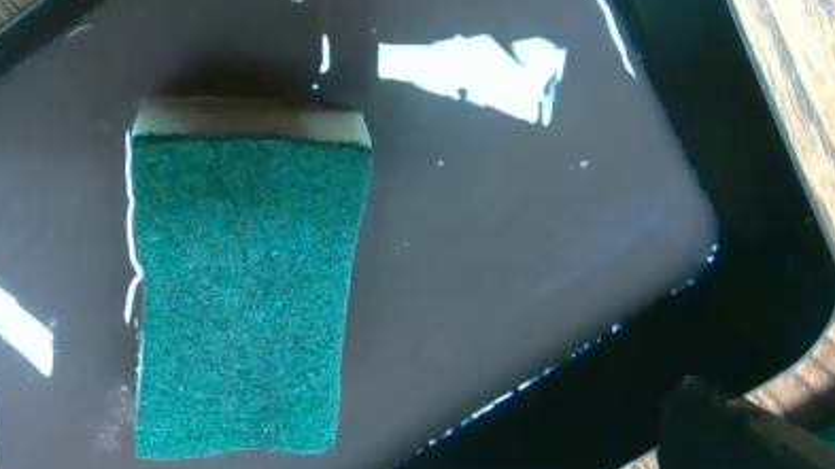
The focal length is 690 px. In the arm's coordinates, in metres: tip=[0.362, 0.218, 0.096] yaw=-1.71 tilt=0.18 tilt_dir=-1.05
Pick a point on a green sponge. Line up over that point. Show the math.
Green sponge: at (245, 289)
Where the gripper would land: (280, 211)
Error right in the picture ≈ -0.010 m
Error up in the picture ≈ -0.019 m
Picture right, in the arm's axes = (cos(yaw), sin(yaw)) = (cos(-1.71), sin(-1.71)) = (-0.139, -0.990)
Picture up, in the arm's axes = (-sin(yaw), cos(yaw)) = (0.990, -0.139)
Move = error right * picture right + error up * picture up = -0.010 * (-0.139, -0.990) + (-0.019) * (0.990, -0.139) = (-0.017, 0.013) m
Goal = tip + move = (0.362, 0.218) + (-0.017, 0.013) = (0.345, 0.231) m
Length of the move = sqrt((-0.017)^2 + 0.013^2) = 0.021 m
Lined up before moving (within 0.02 m)? 0.021 >= 0.02, so no
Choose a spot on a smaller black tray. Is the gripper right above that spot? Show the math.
Smaller black tray: at (644, 98)
Where the gripper would land: (280, 211)
Error right in the picture ≈ 0.105 m
Error up in the picture ≈ 0.017 m
Picture right, in the arm's axes = (cos(yaw), sin(yaw)) = (cos(-1.71), sin(-1.71)) = (-0.139, -0.990)
Picture up, in the arm's axes = (-sin(yaw), cos(yaw)) = (0.990, -0.139)
Move = error right * picture right + error up * picture up = 0.105 * (-0.139, -0.990) + 0.017 * (0.990, -0.139) = (0.002, -0.106) m
Goal = tip + move = (0.362, 0.218) + (0.002, -0.106) = (0.364, 0.112) m
Length of the move = sqrt(0.002^2 + (-0.106)^2) = 0.106 m
Lined up (within 0.02 m)? 0.106 >= 0.02, so no
